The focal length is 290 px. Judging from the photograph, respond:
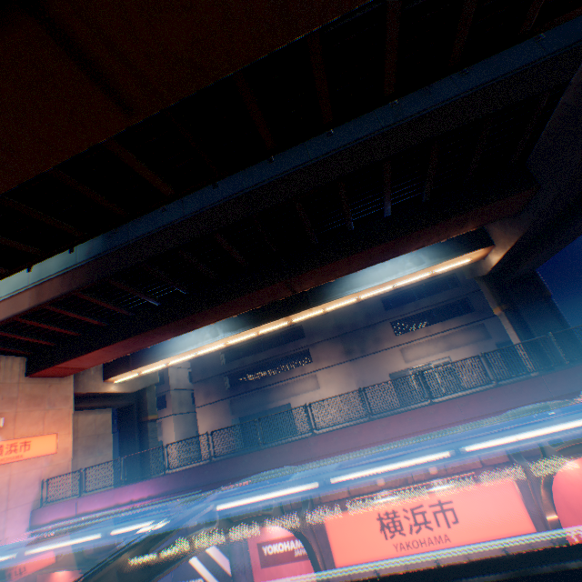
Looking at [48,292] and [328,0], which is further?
[48,292]

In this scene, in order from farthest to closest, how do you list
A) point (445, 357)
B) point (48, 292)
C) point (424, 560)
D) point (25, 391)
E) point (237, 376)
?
point (237, 376)
point (445, 357)
point (25, 391)
point (48, 292)
point (424, 560)

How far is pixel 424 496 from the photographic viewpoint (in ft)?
33.5

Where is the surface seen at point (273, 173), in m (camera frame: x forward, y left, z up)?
(11.45, 0.70, 4.63)

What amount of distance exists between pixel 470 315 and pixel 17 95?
3509 centimetres

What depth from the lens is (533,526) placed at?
9.21 m

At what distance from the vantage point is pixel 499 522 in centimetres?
946

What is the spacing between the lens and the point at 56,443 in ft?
55.2

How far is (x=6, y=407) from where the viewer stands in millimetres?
15258

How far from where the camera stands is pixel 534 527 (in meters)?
9.20

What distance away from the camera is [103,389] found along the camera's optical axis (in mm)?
21297

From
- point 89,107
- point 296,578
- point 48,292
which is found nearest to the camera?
point 89,107

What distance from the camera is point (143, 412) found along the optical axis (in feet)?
82.6

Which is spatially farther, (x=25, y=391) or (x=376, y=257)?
(x=25, y=391)

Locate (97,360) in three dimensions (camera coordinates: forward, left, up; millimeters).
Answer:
(17219, 11434, -4116)

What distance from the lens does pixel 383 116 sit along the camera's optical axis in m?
10.8

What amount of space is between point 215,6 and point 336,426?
30.9 metres

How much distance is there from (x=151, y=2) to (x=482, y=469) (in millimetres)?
14826

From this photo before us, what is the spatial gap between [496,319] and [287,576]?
29.3m

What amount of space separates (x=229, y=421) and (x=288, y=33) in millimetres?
36053

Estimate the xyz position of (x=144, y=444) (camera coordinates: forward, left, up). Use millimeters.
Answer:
(24312, 12270, -12802)

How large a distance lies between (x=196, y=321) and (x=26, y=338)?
29.3 ft
